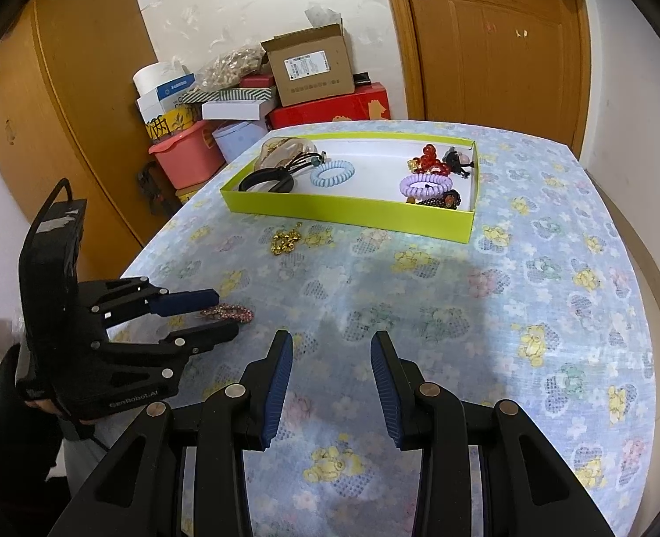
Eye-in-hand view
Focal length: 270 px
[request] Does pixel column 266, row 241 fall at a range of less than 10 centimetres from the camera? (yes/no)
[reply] no
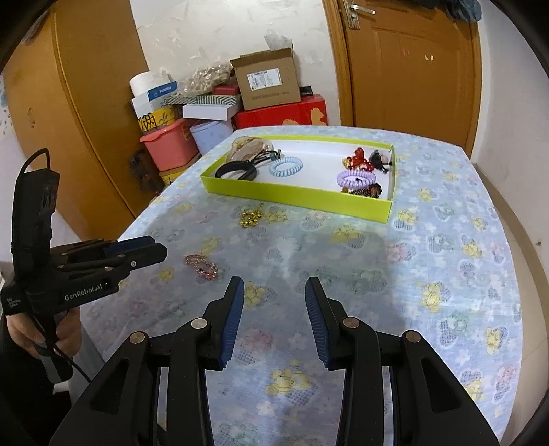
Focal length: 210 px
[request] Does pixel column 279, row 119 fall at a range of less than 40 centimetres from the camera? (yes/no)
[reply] no
